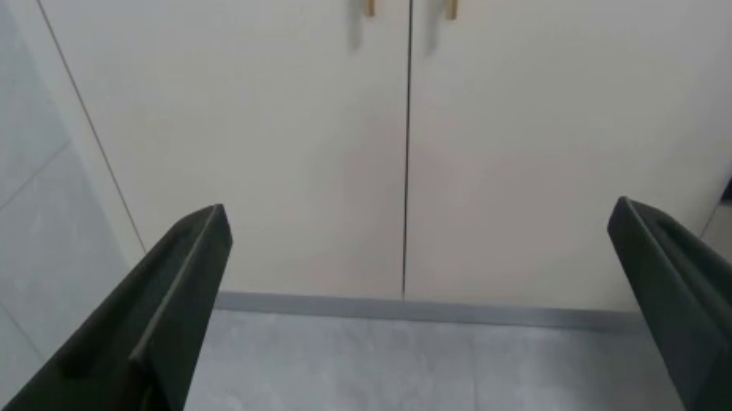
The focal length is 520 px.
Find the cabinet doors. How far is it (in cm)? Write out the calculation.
Location: (402, 109)
Edges: (94, 124), (403, 124)
Size in pixels = 403 − 94 = 309 px
True size ≈ 38.3 cm
Distance from the camera = focal length × true size ÷ size in pixels = 520 × 38.3 ÷ 309 = 64.5 cm
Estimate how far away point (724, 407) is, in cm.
8.4
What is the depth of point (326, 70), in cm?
57.6
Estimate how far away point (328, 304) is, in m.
0.955
